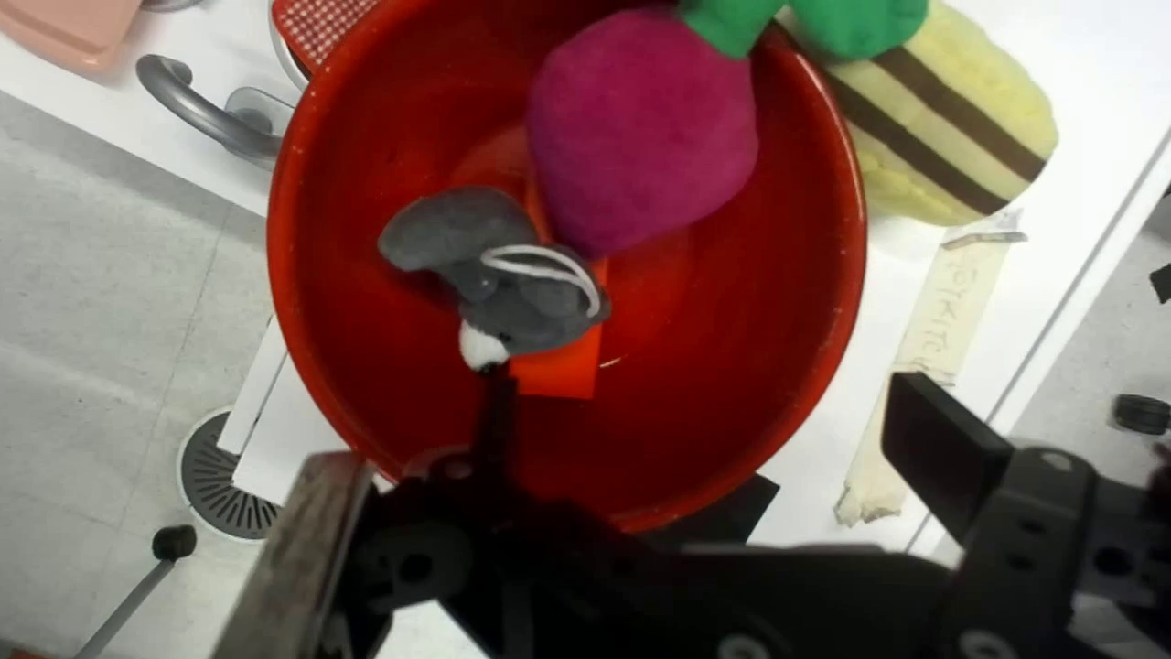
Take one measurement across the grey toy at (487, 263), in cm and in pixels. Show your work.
Actual span ~ 5.6 cm
Edge pixels: (434, 196), (554, 349)
Span in pixels = sqrt((554 - 434)**2 + (349 - 196)**2) = 194 px
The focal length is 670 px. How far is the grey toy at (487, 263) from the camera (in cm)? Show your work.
Depth = focal length * actual span / span in pixels = 670 * 5.6 / 194 = 19.3 cm
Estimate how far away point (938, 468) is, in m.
0.138
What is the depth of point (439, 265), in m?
0.192
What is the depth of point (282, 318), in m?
0.182
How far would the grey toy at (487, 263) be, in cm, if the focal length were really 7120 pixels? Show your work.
Depth = focal length * actual span / span in pixels = 7120 * 5.6 / 194 = 205.5 cm
